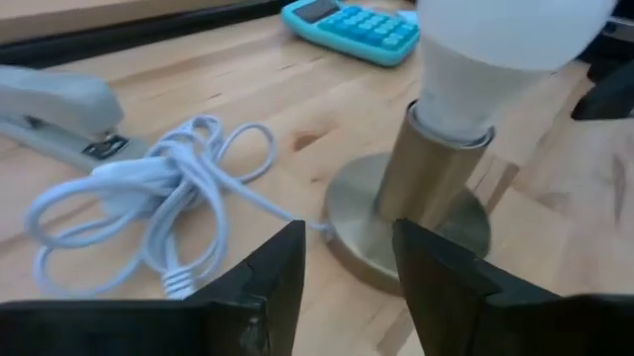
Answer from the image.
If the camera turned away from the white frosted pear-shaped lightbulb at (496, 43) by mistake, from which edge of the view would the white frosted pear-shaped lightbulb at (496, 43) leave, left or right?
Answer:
right
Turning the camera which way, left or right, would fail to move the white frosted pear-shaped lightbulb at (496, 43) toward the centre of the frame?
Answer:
left
